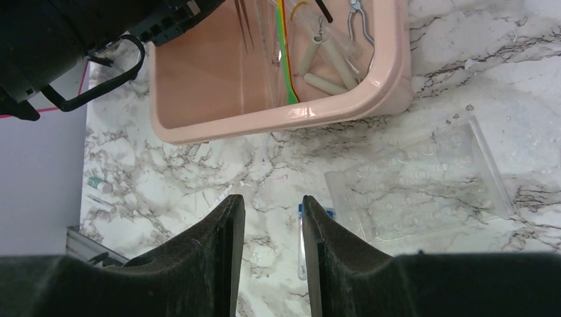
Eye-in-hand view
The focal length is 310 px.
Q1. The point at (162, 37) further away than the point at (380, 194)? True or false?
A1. false

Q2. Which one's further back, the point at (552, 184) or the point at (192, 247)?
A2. the point at (552, 184)

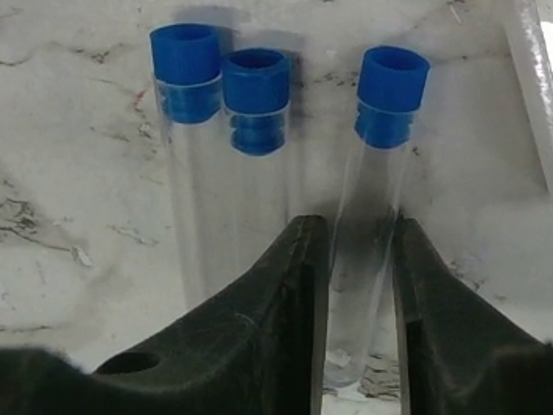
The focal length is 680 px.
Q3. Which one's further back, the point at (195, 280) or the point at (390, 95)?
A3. the point at (195, 280)

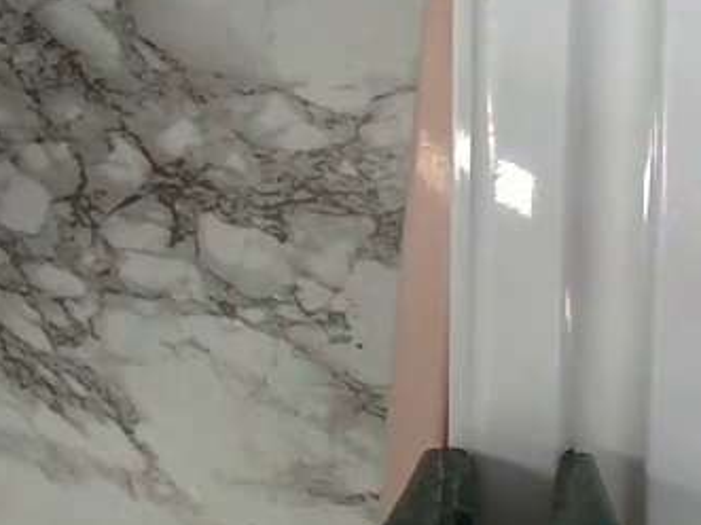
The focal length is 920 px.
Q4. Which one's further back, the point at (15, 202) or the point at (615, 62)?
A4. the point at (15, 202)

